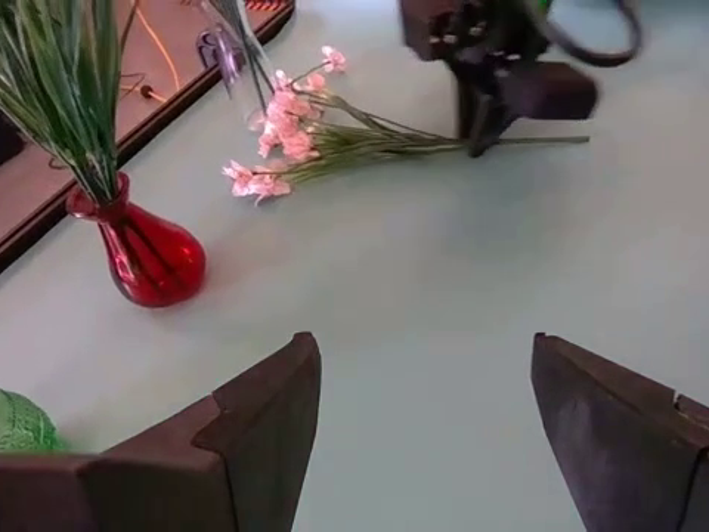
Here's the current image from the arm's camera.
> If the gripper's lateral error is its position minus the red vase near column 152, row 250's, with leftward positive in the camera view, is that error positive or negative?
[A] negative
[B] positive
[A] negative
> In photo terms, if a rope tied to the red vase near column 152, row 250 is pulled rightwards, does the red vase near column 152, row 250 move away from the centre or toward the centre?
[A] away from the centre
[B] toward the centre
[B] toward the centre
